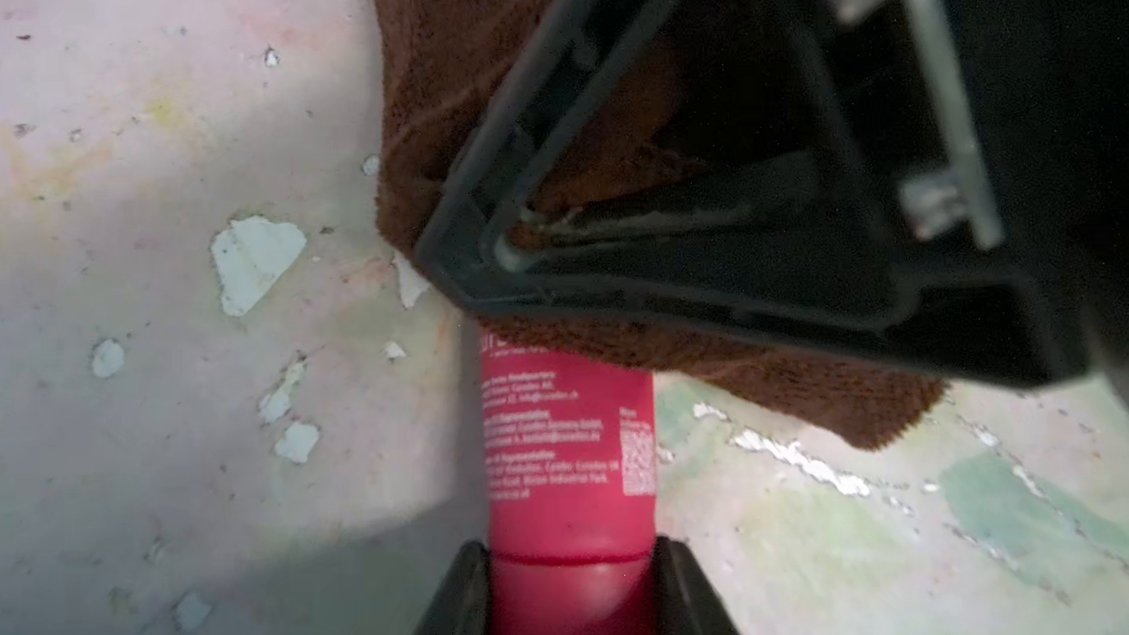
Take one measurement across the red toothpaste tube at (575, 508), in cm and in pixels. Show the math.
Real size: about 2.8 cm
Opposite edges: (490, 511), (654, 507)
Apparent size = sqrt((654 - 490)^2 + (511 - 507)^2) = 164 px
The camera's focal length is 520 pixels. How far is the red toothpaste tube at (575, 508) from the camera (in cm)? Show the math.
Depth = focal length * real size / apparent size = 520 * 2.8 / 164 = 8.9 cm
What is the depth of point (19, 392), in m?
0.10
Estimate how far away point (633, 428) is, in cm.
9.2
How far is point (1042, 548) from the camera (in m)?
0.12
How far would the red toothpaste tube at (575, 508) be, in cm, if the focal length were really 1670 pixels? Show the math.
Depth = focal length * real size / apparent size = 1670 * 2.8 / 164 = 28.5 cm
